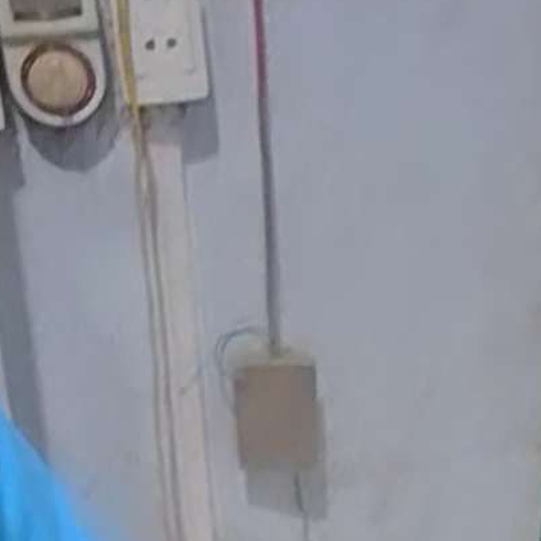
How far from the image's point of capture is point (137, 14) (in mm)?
824

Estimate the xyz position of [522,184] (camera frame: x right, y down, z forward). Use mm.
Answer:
(238, -82, 936)

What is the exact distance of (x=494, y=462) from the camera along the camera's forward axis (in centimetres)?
112.5

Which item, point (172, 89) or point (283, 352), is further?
point (283, 352)

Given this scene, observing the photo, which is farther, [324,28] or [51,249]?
[324,28]

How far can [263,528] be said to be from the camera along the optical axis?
104.1cm

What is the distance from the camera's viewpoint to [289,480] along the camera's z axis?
38.75 inches

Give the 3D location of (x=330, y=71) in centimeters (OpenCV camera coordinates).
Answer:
(6.4, -20.9, 106.9)

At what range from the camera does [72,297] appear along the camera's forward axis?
93.9cm

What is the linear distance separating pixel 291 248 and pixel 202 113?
0.343 m

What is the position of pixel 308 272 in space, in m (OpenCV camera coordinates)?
(0.046, 0.003, 1.203)

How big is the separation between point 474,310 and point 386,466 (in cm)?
22.0

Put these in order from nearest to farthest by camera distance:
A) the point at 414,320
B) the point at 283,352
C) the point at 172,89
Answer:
the point at 172,89
the point at 283,352
the point at 414,320

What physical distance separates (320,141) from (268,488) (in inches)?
15.24

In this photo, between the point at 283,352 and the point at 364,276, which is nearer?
the point at 283,352

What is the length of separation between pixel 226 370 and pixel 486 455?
0.356 m

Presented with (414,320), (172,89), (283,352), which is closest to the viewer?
(172,89)

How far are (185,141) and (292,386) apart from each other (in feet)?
0.810

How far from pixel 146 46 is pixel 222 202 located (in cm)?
16.5

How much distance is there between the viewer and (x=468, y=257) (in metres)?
1.036

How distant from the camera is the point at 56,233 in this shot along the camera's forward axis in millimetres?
920

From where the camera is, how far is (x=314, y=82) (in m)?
1.092

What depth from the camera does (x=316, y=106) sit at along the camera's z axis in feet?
3.598
